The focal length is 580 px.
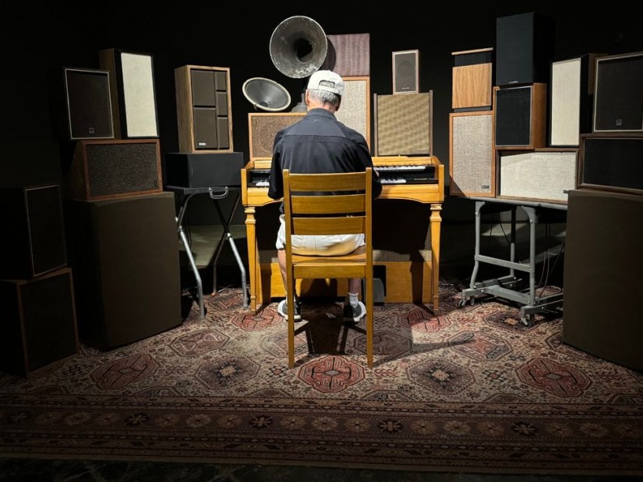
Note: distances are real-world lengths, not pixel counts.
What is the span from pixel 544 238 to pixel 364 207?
3381mm

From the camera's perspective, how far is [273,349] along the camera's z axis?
9.39 ft

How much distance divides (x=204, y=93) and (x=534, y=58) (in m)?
1.87

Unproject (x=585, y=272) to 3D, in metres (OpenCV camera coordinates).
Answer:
(1.20, 0.14, 2.66)

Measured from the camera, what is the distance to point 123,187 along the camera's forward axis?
9.42 ft

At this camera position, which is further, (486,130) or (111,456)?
(486,130)

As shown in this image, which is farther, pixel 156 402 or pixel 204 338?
pixel 204 338

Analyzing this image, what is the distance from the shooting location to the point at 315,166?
8.94ft

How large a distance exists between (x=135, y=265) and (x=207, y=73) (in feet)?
4.22

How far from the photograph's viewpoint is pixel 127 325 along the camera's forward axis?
114 inches

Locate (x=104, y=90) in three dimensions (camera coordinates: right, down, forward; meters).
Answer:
(-1.04, -0.73, 2.77)

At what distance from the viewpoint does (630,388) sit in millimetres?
2363

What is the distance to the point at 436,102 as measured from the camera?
594 cm

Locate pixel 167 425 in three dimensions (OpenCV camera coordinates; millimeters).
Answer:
(-566, 676, 2141)

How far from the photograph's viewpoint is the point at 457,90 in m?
3.39

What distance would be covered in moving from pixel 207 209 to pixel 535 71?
13.7 ft

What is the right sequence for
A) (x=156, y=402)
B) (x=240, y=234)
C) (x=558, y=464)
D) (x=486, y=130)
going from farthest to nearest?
(x=240, y=234), (x=486, y=130), (x=156, y=402), (x=558, y=464)

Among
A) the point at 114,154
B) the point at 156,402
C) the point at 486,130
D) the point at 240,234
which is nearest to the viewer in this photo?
the point at 156,402

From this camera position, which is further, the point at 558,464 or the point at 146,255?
the point at 146,255

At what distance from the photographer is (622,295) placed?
2505mm

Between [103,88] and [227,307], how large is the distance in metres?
1.46

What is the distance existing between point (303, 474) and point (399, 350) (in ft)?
3.60

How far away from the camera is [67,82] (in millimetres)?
2612
